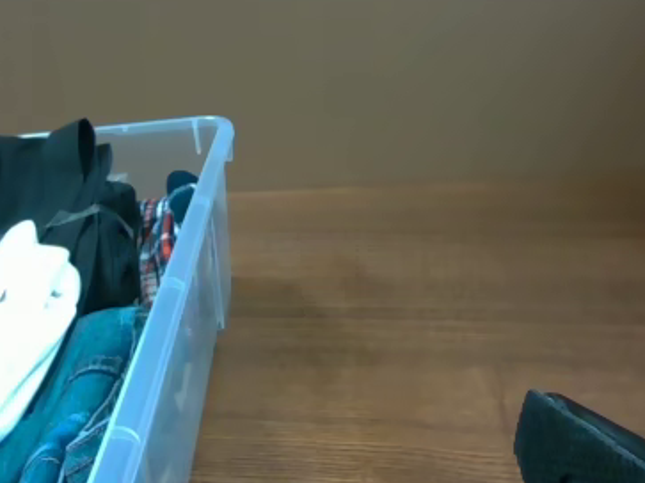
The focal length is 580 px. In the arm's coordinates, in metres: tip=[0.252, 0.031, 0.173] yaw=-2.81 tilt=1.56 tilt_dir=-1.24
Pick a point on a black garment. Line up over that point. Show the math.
Black garment: at (7, 180)
Where the gripper would land: below the picture
Gap right in the picture ≈ -0.190 m
Gap up in the picture ≈ 0.310 m
Picture right, in the arm's axes = (cos(yaw), sin(yaw)) = (cos(-2.81), sin(-2.81)) = (-0.946, -0.326)
Picture up, in the arm's axes = (-sin(yaw), cos(yaw)) = (0.326, -0.946)
Move = gap right * picture right + gap up * picture up = -0.190 * (-0.946, -0.326) + 0.310 * (0.326, -0.946) = (0.281, -0.231) m
New position = tip + move = (0.252, 0.031) + (0.281, -0.231) = (0.533, -0.200) m
Length of the move = sqrt(0.281^2 + (-0.231)^2) = 0.364 m
Lined up before moving (within 0.02 m)? 0.364 >= 0.02, so no
